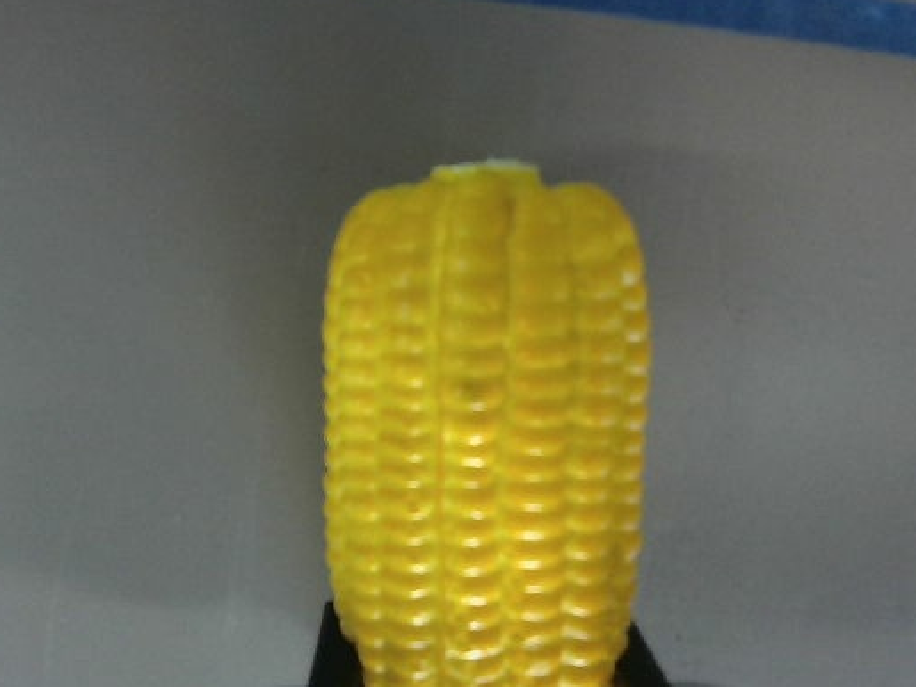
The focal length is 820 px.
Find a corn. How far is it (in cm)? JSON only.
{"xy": [486, 356], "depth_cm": 10.8}
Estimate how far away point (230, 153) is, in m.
0.153
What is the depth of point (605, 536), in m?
0.115
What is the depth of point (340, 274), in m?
0.118
